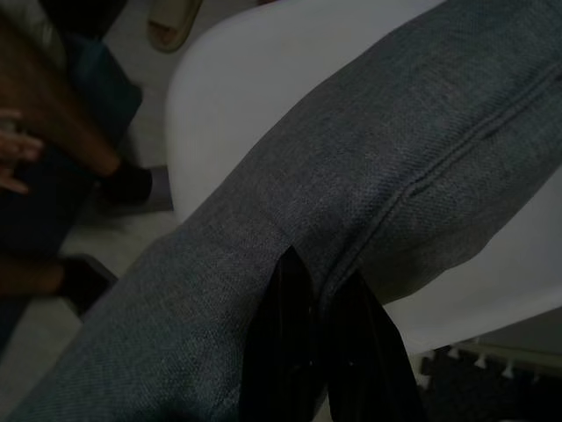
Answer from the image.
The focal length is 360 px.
Prompt: Could you estimate how far the spot at 225,338 is from the camera?
1. 16.6 cm 2. 9.5 cm 3. 3.1 cm 4. 5.4 cm
Response: 2

Prompt: Distance of the spot at 398,96 from the lens?
1. 5.0 cm 2. 9.7 cm
Response: 2

Prompt: Say which is more distant from the camera: the spot at 500,39 or the spot at 140,75.
1. the spot at 140,75 2. the spot at 500,39
Response: 1

Prompt: Report the depth value at the spot at 472,308.
1. 27.7 cm 2. 12.6 cm 3. 41.1 cm 4. 18.7 cm
Response: 1

Prompt: Can you tell how far the spot at 382,81 is from the camera?
1. 2.7 cm 2. 5.3 cm 3. 20.4 cm 4. 10.4 cm
Response: 4

Prompt: Range to the spot at 95,270?
1. 166.7 cm 2. 791.5 cm 3. 76.5 cm 4. 363.3 cm
Response: 3

